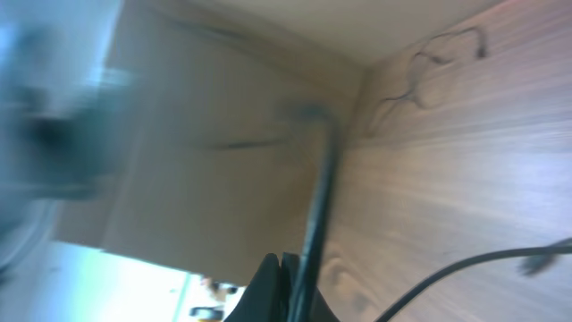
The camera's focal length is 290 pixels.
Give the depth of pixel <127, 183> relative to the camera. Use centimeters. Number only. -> 80.4
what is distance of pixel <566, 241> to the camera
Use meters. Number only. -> 0.328
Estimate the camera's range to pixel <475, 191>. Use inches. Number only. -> 17.7
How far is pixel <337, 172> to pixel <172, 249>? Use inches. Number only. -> 21.5
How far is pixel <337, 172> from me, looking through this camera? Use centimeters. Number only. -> 92.1
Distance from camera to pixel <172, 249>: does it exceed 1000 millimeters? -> No
